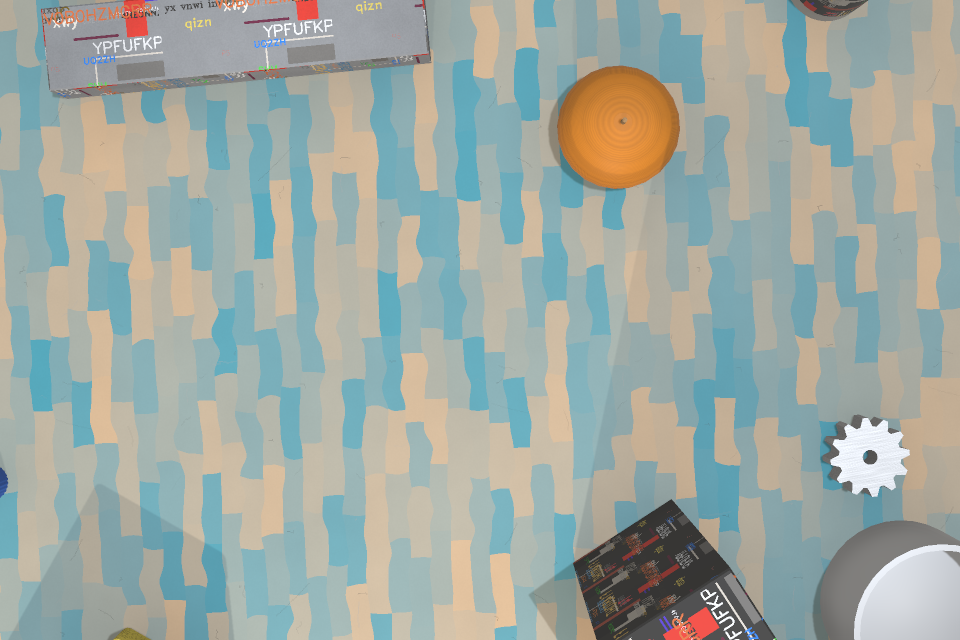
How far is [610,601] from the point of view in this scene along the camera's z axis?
2.345ft

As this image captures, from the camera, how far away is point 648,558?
2.457 feet

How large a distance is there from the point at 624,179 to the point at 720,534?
198mm

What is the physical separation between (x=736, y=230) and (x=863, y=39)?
0.120m

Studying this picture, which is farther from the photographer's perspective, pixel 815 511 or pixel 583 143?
pixel 815 511

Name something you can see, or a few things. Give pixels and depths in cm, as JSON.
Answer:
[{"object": "gear", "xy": [876, 460], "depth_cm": 82.8}]

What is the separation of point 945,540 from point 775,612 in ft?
0.354

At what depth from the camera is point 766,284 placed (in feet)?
2.775

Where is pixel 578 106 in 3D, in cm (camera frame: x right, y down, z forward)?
(4.9, -10.6, 79.5)

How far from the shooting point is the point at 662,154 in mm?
798

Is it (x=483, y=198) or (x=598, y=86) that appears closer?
(x=598, y=86)

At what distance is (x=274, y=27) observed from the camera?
80.7 cm

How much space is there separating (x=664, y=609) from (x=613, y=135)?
0.252 metres

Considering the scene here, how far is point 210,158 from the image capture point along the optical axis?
845 mm

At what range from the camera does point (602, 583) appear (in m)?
0.759

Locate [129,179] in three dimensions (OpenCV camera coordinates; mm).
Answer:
(-185, -74, 846)

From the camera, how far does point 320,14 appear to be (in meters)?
0.807

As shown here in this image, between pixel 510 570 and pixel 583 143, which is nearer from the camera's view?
pixel 583 143
